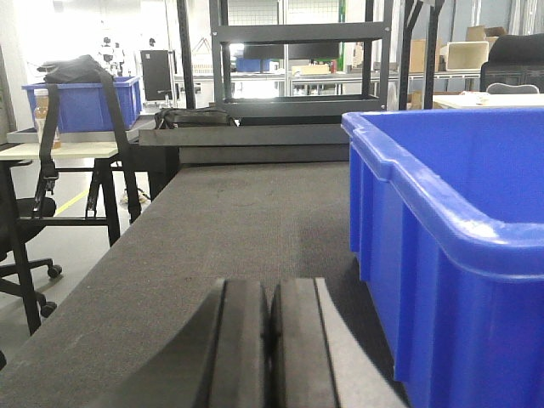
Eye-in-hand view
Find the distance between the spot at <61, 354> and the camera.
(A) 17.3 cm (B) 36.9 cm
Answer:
(B)
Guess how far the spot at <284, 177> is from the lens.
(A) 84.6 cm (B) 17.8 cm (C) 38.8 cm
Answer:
(A)
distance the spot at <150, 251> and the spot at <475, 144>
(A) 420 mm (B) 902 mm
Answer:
(A)
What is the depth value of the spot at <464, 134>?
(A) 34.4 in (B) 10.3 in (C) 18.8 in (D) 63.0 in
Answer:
(C)
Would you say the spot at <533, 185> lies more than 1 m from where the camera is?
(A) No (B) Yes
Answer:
(A)
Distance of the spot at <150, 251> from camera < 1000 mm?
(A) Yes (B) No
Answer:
(A)
